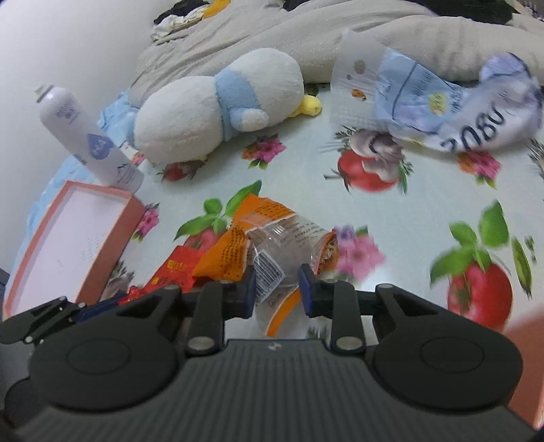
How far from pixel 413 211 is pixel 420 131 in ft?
0.303

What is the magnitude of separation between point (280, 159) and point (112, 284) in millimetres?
261

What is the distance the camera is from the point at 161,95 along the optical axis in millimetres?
258

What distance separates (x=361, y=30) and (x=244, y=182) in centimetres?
28.4

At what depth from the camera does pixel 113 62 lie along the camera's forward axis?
3.537ft

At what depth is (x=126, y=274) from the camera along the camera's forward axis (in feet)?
0.855

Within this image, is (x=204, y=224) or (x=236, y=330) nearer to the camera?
(x=236, y=330)

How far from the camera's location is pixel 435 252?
0.178 m

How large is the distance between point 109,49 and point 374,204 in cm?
164.9

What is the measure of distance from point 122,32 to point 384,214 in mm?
1750

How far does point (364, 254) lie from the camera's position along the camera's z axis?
19.8 centimetres

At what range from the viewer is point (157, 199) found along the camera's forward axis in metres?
0.317

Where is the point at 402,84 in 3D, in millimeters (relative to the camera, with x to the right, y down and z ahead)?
(161, -160, 262)

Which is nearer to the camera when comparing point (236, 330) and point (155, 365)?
point (155, 365)

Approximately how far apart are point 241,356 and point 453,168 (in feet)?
0.853

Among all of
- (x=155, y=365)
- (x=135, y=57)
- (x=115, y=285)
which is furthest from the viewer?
(x=135, y=57)

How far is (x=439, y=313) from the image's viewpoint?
0.063 meters

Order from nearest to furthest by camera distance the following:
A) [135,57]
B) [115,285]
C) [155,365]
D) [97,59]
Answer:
[155,365]
[115,285]
[97,59]
[135,57]

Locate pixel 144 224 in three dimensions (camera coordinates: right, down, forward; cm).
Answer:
(-17.3, 1.9, 29.9)

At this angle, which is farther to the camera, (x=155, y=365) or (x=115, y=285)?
(x=115, y=285)

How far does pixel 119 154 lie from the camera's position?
1.022ft

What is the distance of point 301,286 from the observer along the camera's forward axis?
0.115 metres

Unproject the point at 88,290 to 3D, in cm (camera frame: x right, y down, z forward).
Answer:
(-22.6, 9.7, 23.0)
